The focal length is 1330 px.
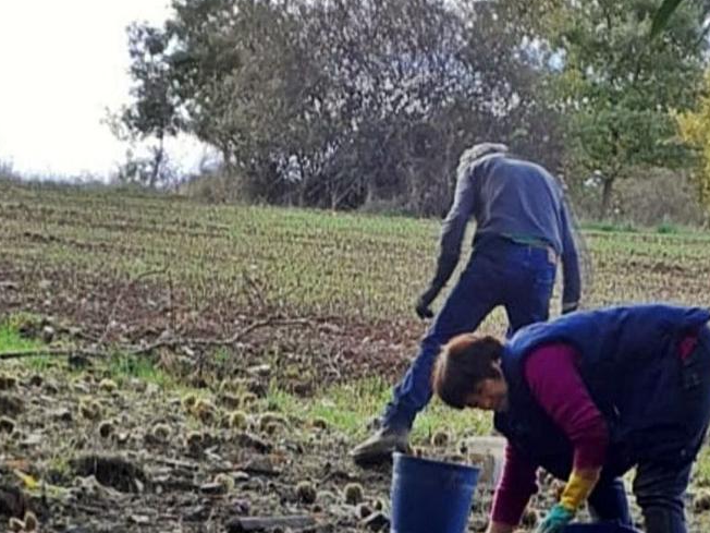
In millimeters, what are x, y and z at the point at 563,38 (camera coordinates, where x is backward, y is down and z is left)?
(-28246, -4848, -4441)

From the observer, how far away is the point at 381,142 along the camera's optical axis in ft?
73.7

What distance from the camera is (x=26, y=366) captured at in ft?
21.7

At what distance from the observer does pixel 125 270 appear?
11.4 meters

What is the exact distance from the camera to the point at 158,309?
9256 millimetres

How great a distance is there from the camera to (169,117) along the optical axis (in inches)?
1162

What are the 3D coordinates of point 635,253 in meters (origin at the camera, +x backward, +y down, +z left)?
(-15.72, -0.16, -3.34)

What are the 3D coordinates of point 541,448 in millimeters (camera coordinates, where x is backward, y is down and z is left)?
(-3461, 477, -489)

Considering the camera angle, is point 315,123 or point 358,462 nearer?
point 358,462

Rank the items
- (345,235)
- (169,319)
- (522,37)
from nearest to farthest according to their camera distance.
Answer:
(169,319), (345,235), (522,37)

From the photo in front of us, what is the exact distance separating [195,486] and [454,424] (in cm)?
191

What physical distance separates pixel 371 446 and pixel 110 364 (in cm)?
229

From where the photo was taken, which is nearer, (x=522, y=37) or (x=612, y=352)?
(x=612, y=352)

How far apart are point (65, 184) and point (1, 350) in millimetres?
18709

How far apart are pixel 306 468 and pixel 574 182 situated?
71.7ft

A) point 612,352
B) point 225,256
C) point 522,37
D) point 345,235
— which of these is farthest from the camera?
point 522,37

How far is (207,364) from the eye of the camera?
7.25 m

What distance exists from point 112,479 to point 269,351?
11.1ft

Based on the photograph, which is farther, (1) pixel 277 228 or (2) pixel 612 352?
(1) pixel 277 228

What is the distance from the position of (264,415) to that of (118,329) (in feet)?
8.26

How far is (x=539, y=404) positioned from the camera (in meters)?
3.35

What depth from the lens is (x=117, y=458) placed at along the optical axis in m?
4.55

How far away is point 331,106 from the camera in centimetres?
2263
